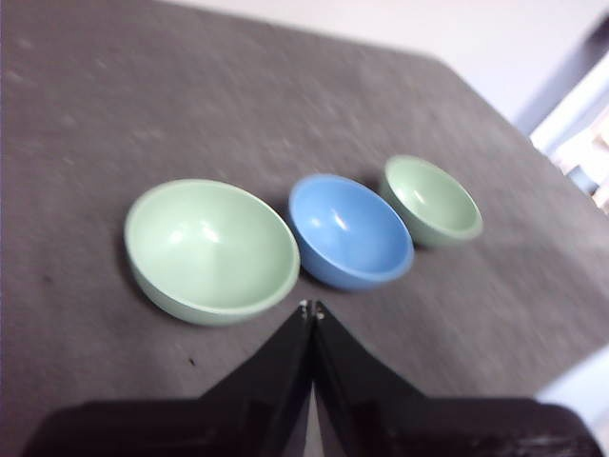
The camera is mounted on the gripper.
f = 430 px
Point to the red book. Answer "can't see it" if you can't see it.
can't see it
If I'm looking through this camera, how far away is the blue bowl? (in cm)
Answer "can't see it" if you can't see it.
It's 49.0 cm away.
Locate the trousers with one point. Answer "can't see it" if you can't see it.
can't see it
